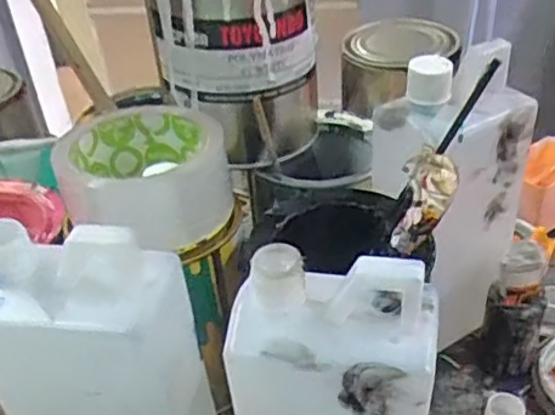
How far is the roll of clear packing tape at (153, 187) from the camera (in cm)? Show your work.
Opposite edges: (54, 174), (230, 174)
Real size ~ 10.4 cm
Size in pixels = 230 - 54 = 176 px
Focal length ~ 700 px
Depth = focal length * real size / size in pixels = 700 * 10.4 / 176 = 41.4 cm
